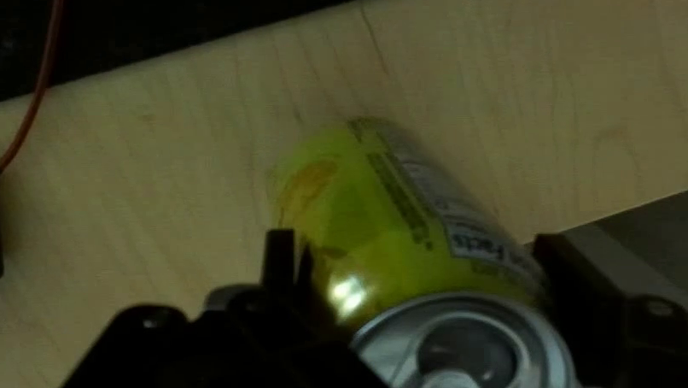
What is the distance between the camera and the surface at (257, 51)?
9.1 in or so.
distance the can seen at (375, 215) and the surface at (104, 72)
It comes to 5.1 in.
Where along the depth axis is the surface at (537, 67), counting from the camera?
I'd say 9.9 in.
